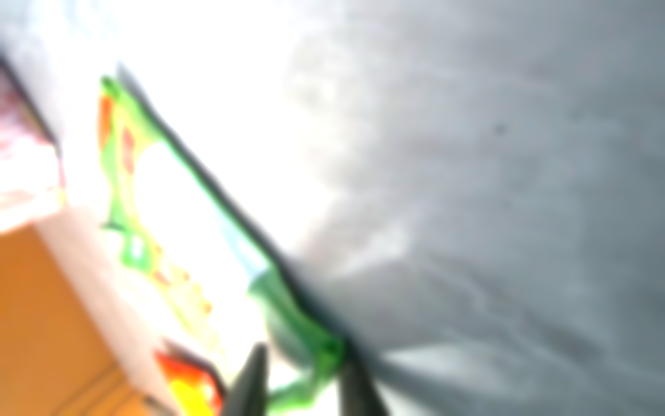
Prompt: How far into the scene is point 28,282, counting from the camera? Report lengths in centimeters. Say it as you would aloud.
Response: fifty-one centimetres

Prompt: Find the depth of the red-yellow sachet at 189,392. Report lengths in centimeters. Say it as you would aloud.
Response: twenty-one centimetres

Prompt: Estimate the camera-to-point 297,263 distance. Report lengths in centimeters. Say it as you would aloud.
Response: nine centimetres

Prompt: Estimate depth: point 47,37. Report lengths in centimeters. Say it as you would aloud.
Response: thirteen centimetres

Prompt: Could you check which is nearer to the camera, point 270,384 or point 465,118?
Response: point 465,118

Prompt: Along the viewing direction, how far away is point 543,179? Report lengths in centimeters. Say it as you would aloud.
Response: five centimetres

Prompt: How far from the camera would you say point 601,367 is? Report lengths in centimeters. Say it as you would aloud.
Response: six centimetres

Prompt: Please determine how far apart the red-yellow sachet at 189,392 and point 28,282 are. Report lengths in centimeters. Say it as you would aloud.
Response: sixty centimetres

